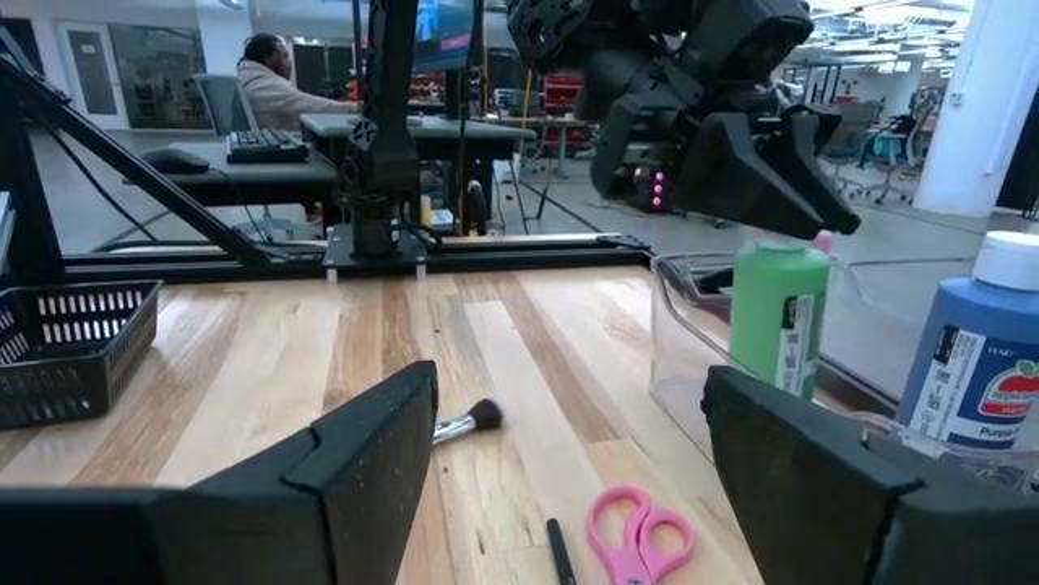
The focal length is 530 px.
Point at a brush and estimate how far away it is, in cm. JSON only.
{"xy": [481, 420], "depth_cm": 36.7}
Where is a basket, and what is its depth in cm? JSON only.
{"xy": [77, 330], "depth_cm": 45.4}
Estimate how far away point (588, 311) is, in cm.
58.2
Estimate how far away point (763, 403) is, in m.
0.08
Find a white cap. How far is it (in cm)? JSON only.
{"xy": [1008, 257], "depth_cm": 24.3}
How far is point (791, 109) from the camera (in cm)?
32.5
